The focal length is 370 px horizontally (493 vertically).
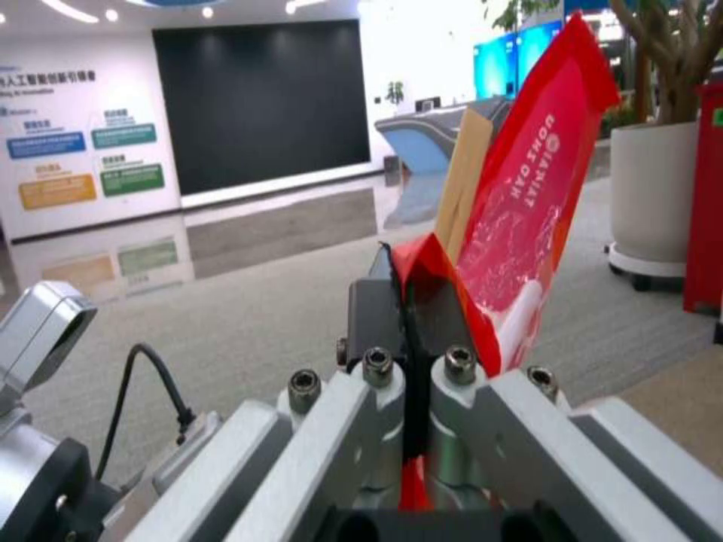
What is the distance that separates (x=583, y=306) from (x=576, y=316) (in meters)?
0.088

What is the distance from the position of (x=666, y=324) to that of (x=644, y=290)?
26.3 centimetres

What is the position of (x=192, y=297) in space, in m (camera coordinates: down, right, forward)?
(0.116, -1.009, 2.143)

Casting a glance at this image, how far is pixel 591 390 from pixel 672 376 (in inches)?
8.27

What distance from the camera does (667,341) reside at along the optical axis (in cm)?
109.0

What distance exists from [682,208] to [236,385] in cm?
160.6

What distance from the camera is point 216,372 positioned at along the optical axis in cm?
133.6

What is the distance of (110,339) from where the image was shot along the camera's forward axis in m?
1.736

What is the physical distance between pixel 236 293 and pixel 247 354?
2.466 feet

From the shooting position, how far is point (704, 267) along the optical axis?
1.170 meters

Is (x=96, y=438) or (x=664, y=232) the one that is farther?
(x=664, y=232)

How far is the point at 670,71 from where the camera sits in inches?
51.90

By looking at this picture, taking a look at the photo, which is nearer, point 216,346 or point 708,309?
point 708,309

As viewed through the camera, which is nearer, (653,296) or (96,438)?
(96,438)

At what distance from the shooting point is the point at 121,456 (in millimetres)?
957

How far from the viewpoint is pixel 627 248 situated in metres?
1.432

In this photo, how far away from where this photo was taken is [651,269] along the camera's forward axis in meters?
1.344

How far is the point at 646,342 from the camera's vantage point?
3.606ft

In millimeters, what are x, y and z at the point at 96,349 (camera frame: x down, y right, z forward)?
(266, -1214, 1640)

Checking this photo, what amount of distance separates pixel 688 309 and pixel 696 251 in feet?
0.501

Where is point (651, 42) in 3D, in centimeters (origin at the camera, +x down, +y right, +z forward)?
(-63.5, 106.5, 133.4)
